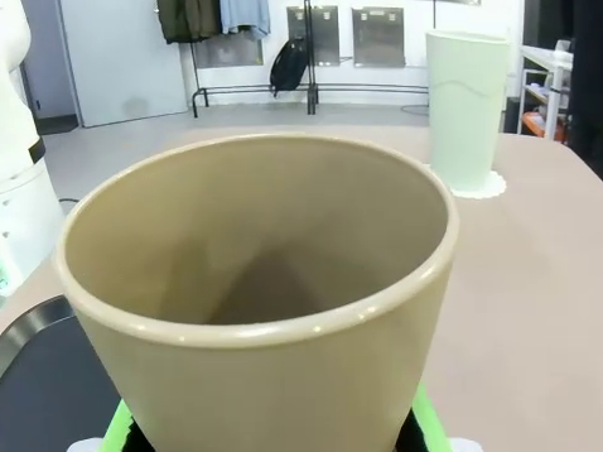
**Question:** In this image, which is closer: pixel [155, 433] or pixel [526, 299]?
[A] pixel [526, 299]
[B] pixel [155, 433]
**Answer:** B

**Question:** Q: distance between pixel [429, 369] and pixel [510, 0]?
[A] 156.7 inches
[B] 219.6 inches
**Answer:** A

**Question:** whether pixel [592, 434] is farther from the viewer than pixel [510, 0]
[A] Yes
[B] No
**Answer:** B

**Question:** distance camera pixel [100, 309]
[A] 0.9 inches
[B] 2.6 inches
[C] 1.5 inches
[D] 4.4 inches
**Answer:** B

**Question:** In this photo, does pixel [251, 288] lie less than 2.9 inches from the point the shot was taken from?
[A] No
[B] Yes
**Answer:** A

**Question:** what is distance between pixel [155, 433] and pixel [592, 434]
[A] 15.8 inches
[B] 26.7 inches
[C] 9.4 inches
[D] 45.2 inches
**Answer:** C

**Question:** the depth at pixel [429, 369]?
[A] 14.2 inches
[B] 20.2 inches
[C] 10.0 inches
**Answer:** C

